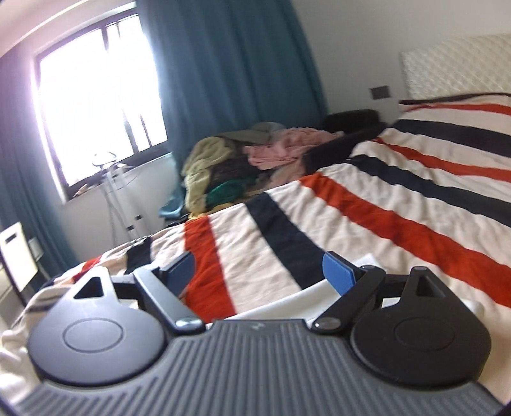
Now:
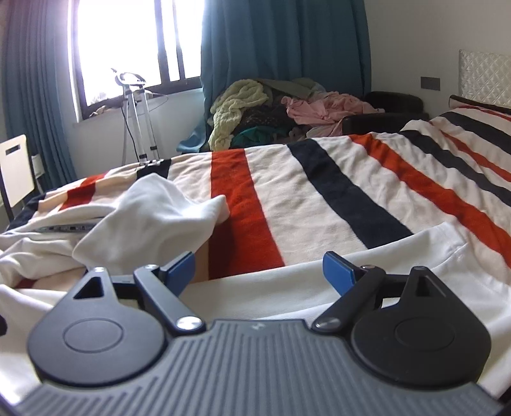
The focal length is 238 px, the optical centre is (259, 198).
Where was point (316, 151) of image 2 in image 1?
[268, 205]
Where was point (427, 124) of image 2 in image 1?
[373, 144]
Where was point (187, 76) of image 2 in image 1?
[153, 143]
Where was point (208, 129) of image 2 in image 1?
[183, 191]
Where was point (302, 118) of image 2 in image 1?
[265, 164]
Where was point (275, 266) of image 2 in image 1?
[230, 316]
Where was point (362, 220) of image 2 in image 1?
[301, 265]
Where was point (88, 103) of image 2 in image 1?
[70, 184]
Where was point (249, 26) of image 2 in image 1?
[201, 83]
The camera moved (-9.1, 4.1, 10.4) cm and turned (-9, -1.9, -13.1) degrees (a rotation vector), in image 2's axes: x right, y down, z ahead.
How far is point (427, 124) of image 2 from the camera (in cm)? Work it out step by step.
Match in image 1: (373, 144)
Lens distortion: too large to triangulate
Depth ≈ 66.9 cm
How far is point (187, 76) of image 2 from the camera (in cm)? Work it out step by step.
Match in image 1: (153, 143)
Lens distortion: too large to triangulate
Depth ≈ 162.5 cm
